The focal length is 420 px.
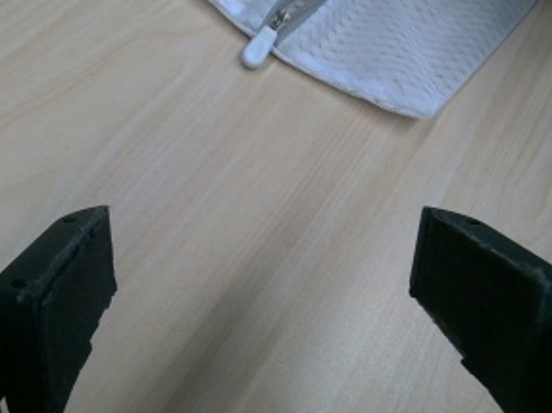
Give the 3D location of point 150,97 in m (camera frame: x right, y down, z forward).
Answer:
(-0.053, -0.046, 0.172)

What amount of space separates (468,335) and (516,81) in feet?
0.594

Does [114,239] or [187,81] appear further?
[187,81]

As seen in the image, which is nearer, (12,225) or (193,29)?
(12,225)

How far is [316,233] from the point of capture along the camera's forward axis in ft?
0.542

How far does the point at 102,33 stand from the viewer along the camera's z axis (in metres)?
0.178

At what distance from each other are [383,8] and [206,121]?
0.118 m

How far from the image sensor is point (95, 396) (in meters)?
0.126

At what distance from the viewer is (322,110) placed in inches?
7.42

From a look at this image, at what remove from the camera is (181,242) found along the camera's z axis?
0.151m

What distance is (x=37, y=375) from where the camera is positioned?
6.1 centimetres

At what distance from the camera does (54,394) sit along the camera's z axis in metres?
0.063

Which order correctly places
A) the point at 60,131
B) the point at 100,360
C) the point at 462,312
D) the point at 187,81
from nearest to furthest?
the point at 462,312, the point at 100,360, the point at 60,131, the point at 187,81

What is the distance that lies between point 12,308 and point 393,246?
0.141m

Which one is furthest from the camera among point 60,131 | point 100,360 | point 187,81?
point 187,81

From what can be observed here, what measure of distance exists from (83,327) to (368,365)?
0.350ft

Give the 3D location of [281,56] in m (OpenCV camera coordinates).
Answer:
(0.002, -0.069, 0.193)

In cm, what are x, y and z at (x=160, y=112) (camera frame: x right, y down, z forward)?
(-4.8, -3.9, 17.0)

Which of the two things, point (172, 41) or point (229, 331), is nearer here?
point (229, 331)

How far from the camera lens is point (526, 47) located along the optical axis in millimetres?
233

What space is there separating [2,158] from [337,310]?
13.8cm

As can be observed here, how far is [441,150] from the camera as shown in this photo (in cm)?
19.4

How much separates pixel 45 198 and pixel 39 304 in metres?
0.100
